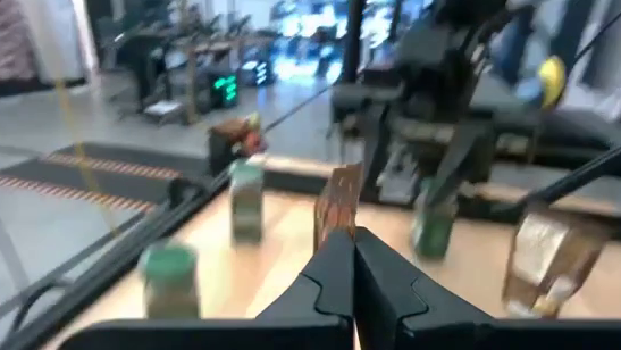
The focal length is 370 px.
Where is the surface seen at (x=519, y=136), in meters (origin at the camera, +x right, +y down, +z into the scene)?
(0.167, -0.030, 0.292)

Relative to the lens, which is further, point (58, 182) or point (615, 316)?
point (58, 182)

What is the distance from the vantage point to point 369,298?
0.258 feet

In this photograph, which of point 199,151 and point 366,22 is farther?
point 199,151

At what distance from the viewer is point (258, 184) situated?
0.48 metres

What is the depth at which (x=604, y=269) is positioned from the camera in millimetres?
494

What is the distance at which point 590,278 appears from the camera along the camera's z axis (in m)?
0.47

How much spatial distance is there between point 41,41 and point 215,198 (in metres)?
5.70

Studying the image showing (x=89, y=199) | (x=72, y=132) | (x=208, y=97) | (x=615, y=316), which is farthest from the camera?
(x=208, y=97)

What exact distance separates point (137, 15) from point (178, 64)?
843 mm

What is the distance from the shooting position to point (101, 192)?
2462 mm

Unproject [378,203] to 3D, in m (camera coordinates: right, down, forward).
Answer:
(0.118, 0.050, 0.639)

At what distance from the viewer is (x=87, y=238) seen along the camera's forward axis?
1964mm

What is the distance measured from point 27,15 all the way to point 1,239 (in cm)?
419.7

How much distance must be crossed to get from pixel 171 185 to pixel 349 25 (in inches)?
23.86

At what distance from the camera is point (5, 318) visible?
140.7cm

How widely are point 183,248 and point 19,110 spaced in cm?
524.9

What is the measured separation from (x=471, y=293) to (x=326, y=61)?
16.985 ft

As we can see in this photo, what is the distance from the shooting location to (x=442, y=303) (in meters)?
0.06

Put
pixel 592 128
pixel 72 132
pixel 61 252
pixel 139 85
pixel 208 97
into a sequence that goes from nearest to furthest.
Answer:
pixel 592 128 < pixel 61 252 < pixel 72 132 < pixel 139 85 < pixel 208 97

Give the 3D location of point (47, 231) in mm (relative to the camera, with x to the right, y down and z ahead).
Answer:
(-1447, 309, 2002)

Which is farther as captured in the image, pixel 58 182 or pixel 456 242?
pixel 58 182

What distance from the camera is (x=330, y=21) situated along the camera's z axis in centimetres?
511.5
